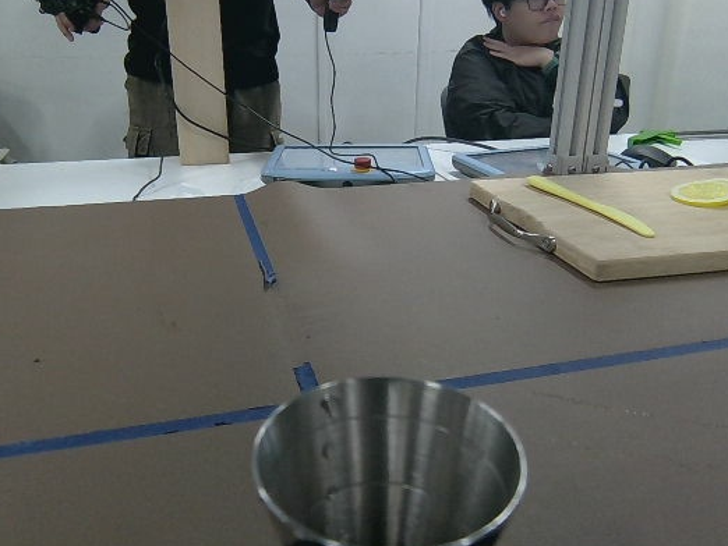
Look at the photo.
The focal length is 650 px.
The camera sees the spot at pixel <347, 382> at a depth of 5.4 in.
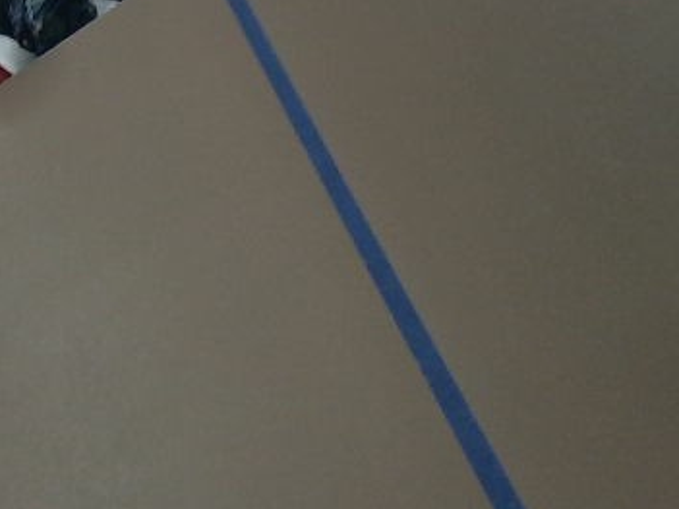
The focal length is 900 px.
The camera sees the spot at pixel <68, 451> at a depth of 16.2 in.
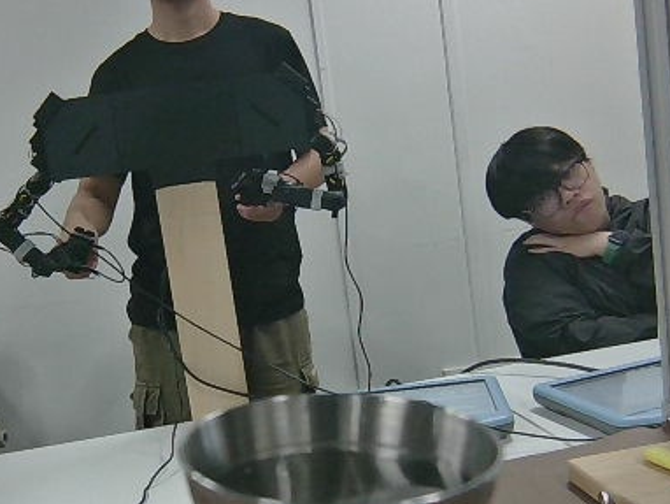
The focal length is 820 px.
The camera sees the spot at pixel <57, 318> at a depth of 98.1 in.
